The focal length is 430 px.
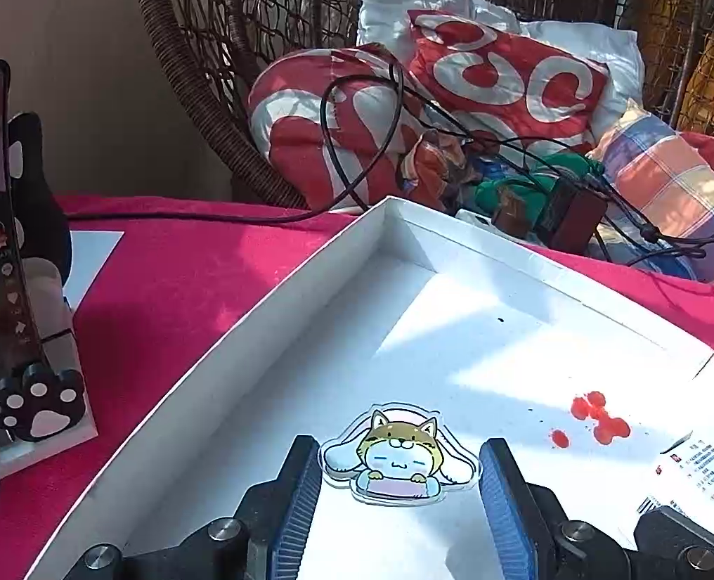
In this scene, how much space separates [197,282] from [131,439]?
0.137m

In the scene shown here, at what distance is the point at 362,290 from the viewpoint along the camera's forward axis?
0.261 meters

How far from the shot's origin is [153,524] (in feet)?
0.457

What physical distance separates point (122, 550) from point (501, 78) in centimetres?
74.4

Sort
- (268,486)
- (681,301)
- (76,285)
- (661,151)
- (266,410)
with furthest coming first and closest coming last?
(661,151) → (681,301) → (76,285) → (266,410) → (268,486)

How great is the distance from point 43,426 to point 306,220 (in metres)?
0.221

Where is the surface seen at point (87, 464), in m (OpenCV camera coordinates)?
(-0.124, 0.072, 0.155)

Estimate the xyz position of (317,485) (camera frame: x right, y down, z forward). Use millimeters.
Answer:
(-11, 51, 105)

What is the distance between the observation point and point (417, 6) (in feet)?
2.077

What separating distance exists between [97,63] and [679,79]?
0.961 meters

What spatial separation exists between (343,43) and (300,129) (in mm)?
423

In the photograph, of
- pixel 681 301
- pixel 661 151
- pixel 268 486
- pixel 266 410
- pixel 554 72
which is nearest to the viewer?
pixel 268 486

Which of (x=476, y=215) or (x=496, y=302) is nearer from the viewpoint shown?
(x=496, y=302)

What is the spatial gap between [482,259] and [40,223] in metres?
0.259

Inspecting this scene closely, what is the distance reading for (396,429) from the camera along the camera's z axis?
0.110m

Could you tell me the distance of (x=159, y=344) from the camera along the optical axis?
8.37 inches

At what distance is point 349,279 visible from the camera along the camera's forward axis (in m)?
0.265

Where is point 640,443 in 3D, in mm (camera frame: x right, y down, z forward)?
(160, 83, 194)

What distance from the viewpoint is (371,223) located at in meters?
0.263

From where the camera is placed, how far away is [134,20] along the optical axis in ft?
1.492

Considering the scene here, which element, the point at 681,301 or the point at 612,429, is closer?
the point at 612,429

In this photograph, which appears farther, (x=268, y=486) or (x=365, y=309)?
(x=365, y=309)

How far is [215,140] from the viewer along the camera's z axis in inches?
12.34
